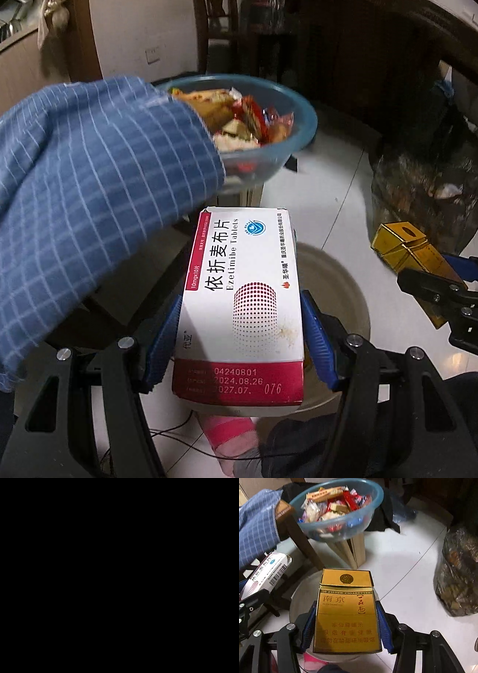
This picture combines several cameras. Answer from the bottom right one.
Q1. What's the spatial distance between the point at (385, 596) and the bin near (300, 595)?
A1. 0.368 meters.

Q2. What's the spatial distance between the gold cigarette pack near (346, 611) and the slick tiled floor near (404, 576)?
A2. 0.532 meters.

Q3. What's the spatial distance between the point at (395, 584) and the point at (363, 495)?
A3. 0.420 meters.

